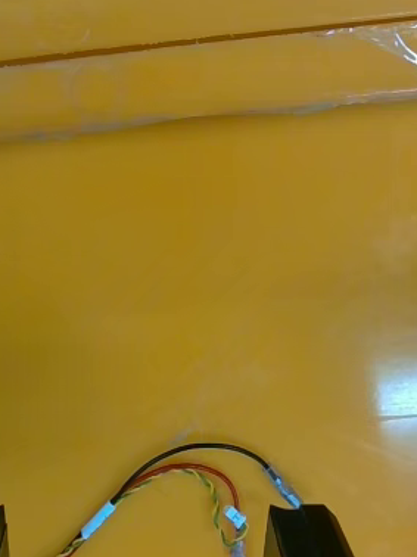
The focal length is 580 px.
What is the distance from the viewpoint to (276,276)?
0.707ft

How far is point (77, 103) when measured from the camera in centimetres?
12.1

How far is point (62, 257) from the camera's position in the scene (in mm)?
205

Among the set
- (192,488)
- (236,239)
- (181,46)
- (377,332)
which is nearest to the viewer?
(181,46)

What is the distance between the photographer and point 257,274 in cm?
21.5

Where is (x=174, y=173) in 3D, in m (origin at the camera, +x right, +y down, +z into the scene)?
(-0.012, -0.036, 0.196)

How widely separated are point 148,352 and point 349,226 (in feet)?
0.288

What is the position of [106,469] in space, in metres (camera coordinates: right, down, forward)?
(-0.043, 0.081, 0.249)

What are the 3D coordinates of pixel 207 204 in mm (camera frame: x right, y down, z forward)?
(-1, -26, 201)

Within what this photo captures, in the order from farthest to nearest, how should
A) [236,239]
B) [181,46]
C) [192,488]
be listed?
[192,488]
[236,239]
[181,46]

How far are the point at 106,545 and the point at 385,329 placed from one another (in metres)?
0.157

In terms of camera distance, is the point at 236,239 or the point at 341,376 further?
the point at 341,376

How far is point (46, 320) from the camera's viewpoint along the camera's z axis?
0.216 metres

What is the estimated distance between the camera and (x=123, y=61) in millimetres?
119

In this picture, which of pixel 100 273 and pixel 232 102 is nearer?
pixel 232 102

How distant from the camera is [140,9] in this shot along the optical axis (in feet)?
0.376

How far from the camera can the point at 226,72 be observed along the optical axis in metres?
0.122

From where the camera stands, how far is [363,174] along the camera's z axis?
0.660 feet

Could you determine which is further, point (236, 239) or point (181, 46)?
point (236, 239)

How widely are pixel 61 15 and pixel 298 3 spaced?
0.159 ft

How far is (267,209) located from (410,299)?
0.214 ft

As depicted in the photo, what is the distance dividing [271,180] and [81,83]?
0.307ft

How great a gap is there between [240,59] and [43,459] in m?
0.190
